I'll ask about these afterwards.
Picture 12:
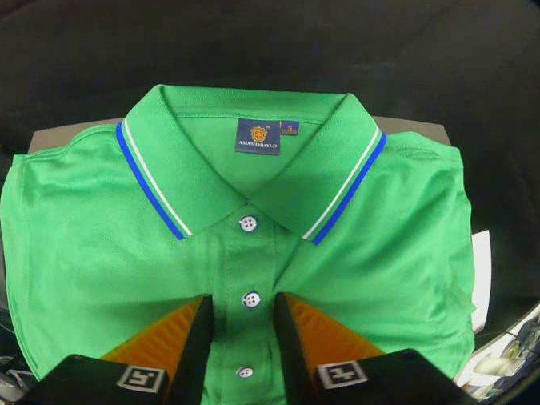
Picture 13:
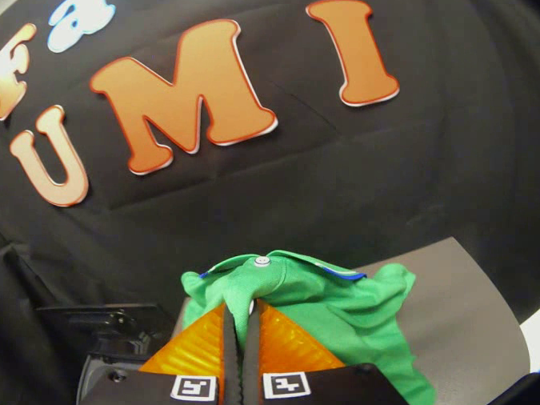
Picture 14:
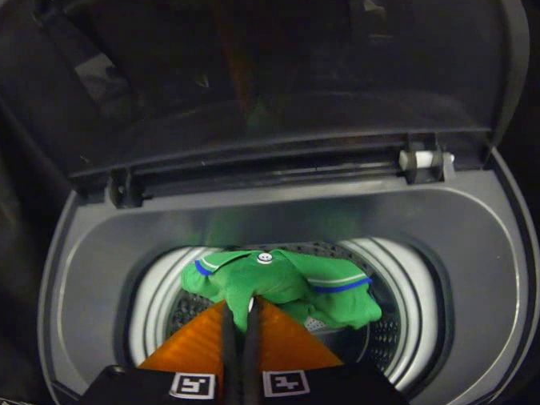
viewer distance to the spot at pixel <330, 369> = 0.070 metres
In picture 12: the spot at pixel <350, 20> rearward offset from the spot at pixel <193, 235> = 0.145 metres
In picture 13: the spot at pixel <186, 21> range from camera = 0.326 metres
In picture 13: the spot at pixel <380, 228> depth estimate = 0.543 metres
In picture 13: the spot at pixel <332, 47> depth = 0.365 metres
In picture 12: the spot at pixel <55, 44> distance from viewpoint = 0.210 metres
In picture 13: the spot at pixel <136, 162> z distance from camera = 0.452 metres
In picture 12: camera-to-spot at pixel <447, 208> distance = 0.156 metres
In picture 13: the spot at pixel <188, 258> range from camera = 0.563 metres
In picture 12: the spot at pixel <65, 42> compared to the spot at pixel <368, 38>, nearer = The spot at pixel <65, 42>
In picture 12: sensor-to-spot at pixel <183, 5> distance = 0.228 metres
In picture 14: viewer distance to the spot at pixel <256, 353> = 0.084 metres
